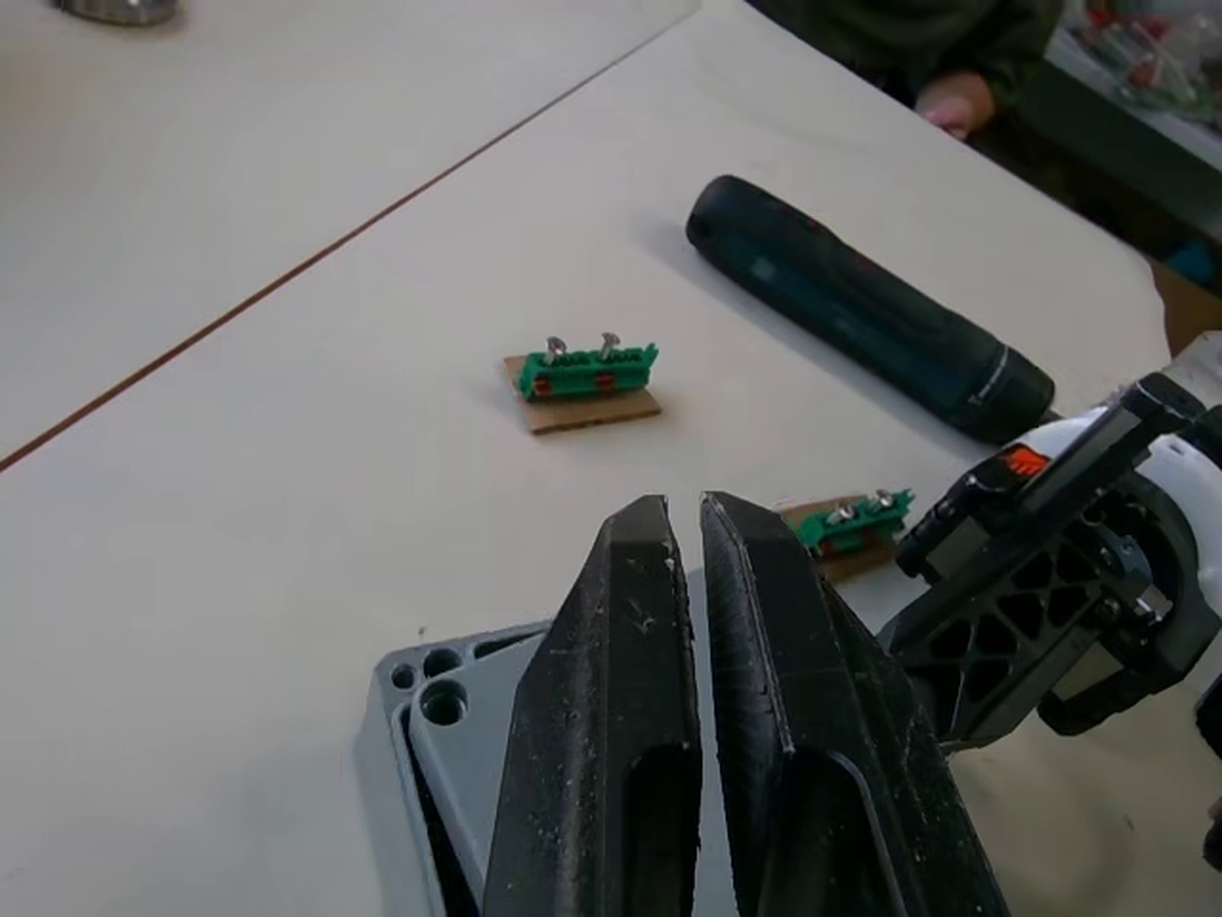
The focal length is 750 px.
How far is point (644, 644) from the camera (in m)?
0.067
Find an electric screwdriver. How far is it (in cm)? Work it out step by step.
Location: (778, 253)
Endpoints: (842, 350), (890, 276)
Apparent span = sqrt((890 - 842)^2 + (350 - 276)^2) = 88 px
True span: about 3.6 cm
Depth = focal length * true span / apparent span = 750 * 3.6 / 88 = 30.7 cm
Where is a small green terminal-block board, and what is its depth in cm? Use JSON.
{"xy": [575, 373], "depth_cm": 24.2}
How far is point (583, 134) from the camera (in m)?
0.353
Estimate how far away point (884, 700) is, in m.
0.065
